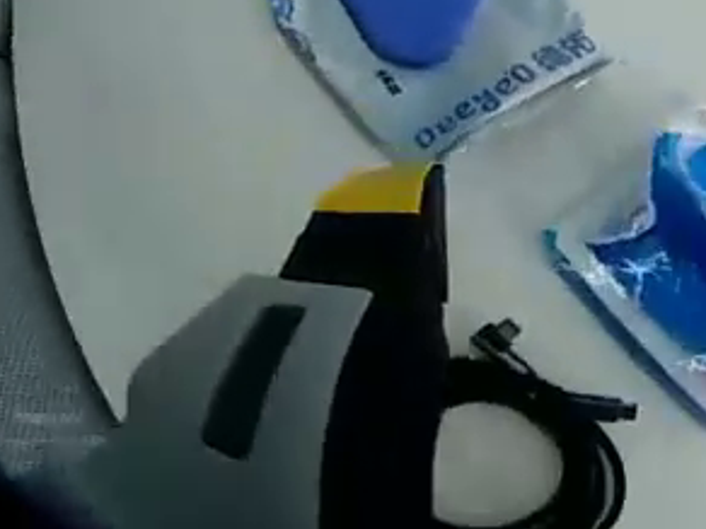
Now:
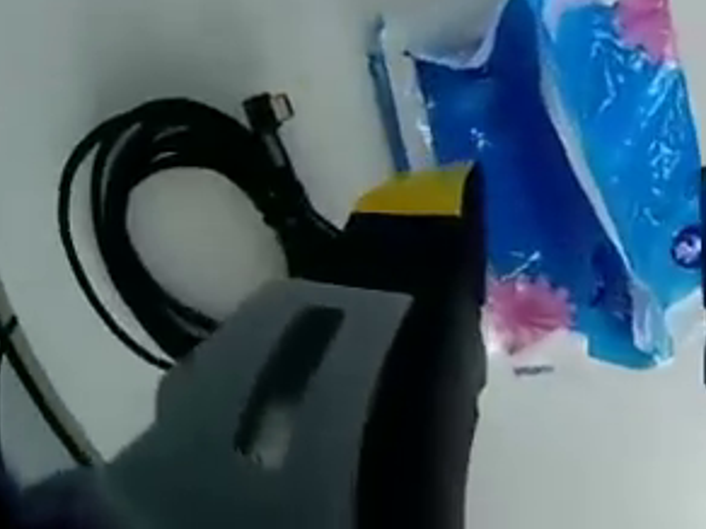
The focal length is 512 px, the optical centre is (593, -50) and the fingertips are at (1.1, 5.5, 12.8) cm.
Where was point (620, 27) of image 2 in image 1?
out of view
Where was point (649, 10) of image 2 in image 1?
out of view
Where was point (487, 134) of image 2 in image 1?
[679, 270]
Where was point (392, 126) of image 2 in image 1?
[597, 302]
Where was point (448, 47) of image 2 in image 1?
[619, 224]
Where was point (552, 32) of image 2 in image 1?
[690, 178]
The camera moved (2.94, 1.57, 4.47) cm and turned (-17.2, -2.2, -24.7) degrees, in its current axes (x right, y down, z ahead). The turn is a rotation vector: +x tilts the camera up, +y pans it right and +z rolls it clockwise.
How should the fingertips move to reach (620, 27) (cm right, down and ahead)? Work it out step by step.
Same point in image 1: out of view, so can't triangulate
Estimated depth ≈ 16.9 cm
Right of the camera = (x - centre x) × depth / focal length = (620 - 593) × 16.9 / 512 = 0.9 cm
Down from the camera = (y - centre y) × depth / focal length = (27 - (-50)) × 16.9 / 512 = 2.5 cm
From the fingertips = (right, down, depth) - fingertips = (0.9, 2.5, 16.9) - (1.1, 5.5, 12.8) = (-0.2, -3.0, 4.1) cm
Between the fingers? no
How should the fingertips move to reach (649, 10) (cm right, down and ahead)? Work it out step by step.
Same point in image 1: out of view, so can't triangulate
Estimated depth ≈ 17.8 cm
Right of the camera = (x - centre x) × depth / focal length = (649 - 593) × 17.8 / 512 = 1.9 cm
Down from the camera = (y - centre y) × depth / focal length = (10 - (-50)) × 17.8 / 512 = 2.1 cm
From the fingertips = (right, down, depth) - fingertips = (1.9, 2.1, 17.8) - (1.1, 5.5, 12.8) = (0.8, -3.4, 5.0) cm
Between the fingers? no
